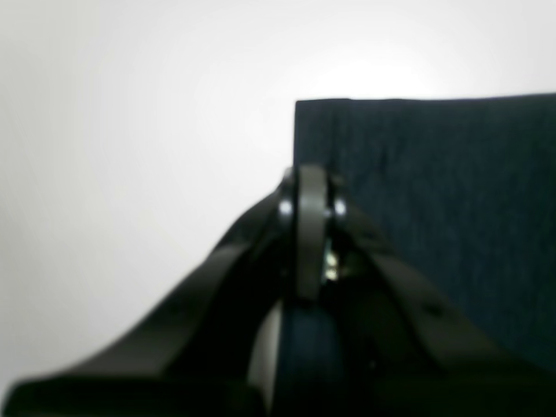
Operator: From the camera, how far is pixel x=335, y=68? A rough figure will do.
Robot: Around 12 cm
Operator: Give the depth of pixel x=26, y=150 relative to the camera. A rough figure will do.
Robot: Around 16 cm
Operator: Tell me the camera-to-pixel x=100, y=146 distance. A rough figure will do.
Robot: Around 15 cm
